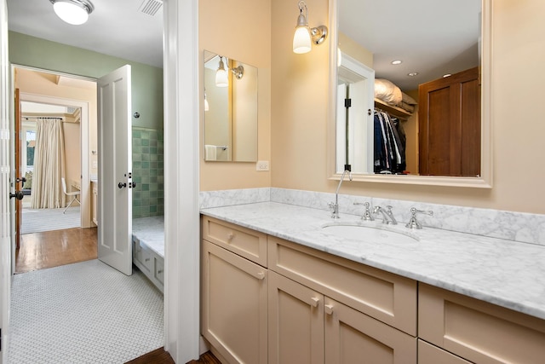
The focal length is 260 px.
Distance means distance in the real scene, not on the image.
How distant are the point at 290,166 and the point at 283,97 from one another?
507 millimetres

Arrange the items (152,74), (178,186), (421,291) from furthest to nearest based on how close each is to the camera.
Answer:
(152,74) > (178,186) > (421,291)

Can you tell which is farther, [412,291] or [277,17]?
[277,17]

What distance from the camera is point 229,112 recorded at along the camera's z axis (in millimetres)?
1805

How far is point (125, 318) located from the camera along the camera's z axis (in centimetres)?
200

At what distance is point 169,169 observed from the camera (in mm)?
1594

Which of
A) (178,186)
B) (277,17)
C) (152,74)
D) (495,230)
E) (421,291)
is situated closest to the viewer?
(421,291)

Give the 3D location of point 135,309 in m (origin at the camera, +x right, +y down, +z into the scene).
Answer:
(-1.09, 1.02, 2.12)

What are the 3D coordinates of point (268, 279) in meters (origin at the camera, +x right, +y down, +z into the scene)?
(-0.02, 0.43, 1.18)

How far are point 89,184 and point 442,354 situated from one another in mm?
5328

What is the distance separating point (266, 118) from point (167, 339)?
5.33 feet

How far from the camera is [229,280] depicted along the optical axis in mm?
1416

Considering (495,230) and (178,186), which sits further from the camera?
(178,186)

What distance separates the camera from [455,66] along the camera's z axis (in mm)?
1153

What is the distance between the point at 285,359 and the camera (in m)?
1.10

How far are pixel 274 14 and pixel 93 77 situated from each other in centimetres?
255

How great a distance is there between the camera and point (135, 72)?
3561mm

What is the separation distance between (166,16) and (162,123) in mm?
2399

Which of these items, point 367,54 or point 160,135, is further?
point 160,135

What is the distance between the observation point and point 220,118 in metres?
1.75

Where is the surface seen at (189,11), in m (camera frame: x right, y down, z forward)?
(-0.49, -1.00, 1.55)

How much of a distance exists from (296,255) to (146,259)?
2.00 m

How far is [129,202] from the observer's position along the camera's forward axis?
2.72m
